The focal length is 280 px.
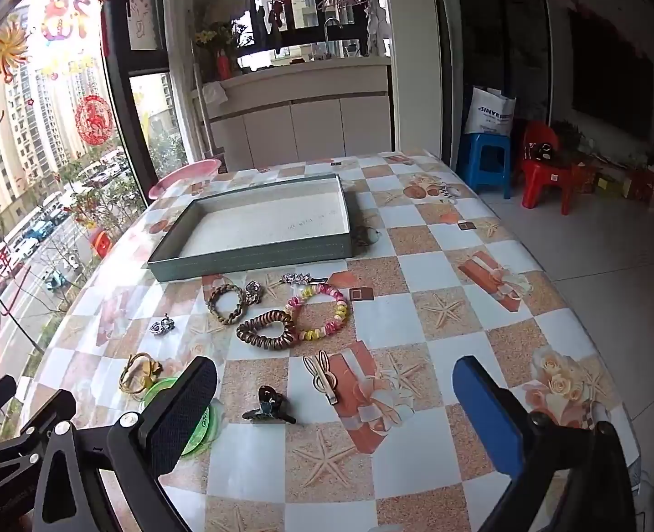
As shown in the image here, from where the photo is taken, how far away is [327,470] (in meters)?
0.16

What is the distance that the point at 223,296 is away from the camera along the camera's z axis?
12.82 inches

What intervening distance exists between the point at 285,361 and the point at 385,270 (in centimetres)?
15.9

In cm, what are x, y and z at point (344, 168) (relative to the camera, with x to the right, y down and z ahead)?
(3.9, -22.6, 61.9)

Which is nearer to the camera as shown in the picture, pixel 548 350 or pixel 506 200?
pixel 548 350

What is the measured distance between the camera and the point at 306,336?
26.2cm

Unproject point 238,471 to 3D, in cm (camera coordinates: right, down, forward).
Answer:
(-7.0, 15.7, 16.6)

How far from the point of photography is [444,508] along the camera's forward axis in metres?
0.12

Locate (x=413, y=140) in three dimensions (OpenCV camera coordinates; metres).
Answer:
(0.495, -0.731, 1.457)

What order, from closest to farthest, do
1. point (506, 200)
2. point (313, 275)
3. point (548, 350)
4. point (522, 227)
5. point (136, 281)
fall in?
point (548, 350) → point (313, 275) → point (136, 281) → point (522, 227) → point (506, 200)

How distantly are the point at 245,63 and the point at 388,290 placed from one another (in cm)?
214.4

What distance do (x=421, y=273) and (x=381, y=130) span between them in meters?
1.50

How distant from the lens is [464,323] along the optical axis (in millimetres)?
252

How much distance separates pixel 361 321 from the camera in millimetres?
274

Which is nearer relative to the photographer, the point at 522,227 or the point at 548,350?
the point at 548,350

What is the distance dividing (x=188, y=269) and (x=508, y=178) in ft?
6.31

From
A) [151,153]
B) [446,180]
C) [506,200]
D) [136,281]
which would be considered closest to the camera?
[136,281]

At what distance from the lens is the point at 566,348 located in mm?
194

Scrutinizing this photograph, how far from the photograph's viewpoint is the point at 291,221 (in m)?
0.44

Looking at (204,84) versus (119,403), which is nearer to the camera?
(119,403)

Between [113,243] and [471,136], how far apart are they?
80.21 inches

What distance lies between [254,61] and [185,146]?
0.84 m

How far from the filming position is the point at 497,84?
4.493 feet
